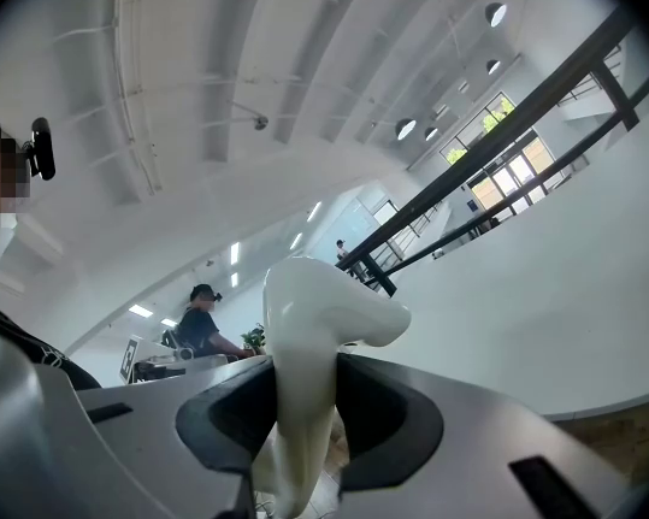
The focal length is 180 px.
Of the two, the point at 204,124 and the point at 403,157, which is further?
the point at 403,157

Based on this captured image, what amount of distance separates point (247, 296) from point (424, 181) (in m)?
7.043

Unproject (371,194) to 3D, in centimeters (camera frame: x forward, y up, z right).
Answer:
(570.7, 211.6, 153.6)

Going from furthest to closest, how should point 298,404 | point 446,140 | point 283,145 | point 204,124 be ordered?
1. point 446,140
2. point 283,145
3. point 204,124
4. point 298,404

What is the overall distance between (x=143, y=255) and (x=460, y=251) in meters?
3.131

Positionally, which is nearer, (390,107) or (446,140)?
(390,107)

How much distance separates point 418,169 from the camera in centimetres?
576.0

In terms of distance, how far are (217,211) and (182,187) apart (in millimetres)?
664

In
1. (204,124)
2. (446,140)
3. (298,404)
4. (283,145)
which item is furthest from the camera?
(446,140)

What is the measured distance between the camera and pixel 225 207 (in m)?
2.607

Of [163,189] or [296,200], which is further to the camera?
[296,200]

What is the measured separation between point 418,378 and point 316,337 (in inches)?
2.09

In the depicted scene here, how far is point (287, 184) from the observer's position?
10.951ft

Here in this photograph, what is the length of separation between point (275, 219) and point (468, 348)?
321.7cm

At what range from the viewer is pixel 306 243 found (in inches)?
251.13

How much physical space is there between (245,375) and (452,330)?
1.343ft

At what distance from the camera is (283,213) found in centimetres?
322.5

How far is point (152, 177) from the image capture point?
1718 mm

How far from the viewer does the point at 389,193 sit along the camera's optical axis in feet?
17.737

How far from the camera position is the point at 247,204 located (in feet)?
9.319

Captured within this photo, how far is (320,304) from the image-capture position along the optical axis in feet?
0.310

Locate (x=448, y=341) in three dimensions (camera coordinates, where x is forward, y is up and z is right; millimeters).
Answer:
(308, -160, 250)

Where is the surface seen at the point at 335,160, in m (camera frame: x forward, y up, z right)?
(4.119, 2.386, 0.281)
